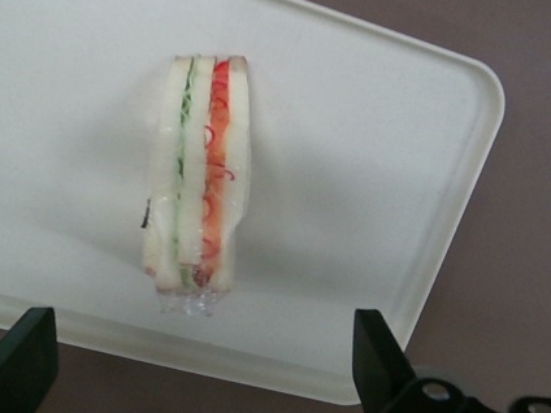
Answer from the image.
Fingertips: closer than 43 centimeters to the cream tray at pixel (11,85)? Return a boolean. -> True
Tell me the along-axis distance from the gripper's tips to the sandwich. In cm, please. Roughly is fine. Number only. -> 11
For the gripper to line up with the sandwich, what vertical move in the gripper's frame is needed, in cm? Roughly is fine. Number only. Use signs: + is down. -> -2
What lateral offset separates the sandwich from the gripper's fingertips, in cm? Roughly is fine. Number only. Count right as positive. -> -1
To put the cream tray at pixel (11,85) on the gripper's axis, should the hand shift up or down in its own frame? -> up
